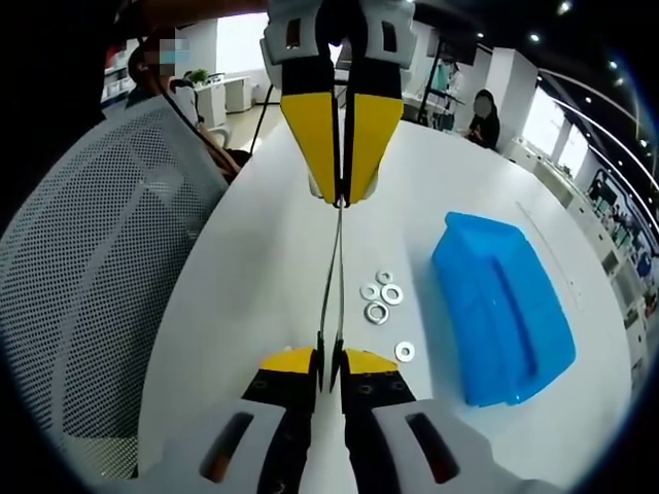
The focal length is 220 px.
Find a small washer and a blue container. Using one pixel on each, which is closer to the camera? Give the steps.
Small washer: pixel (378, 319), depth ≈ 15.7 cm
Blue container: pixel (499, 342), depth ≈ 9.7 cm
Comparison: 9.7 < 15.7
Closer: blue container
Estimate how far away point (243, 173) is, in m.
0.281
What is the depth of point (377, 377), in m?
0.076
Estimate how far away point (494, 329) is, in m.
0.105
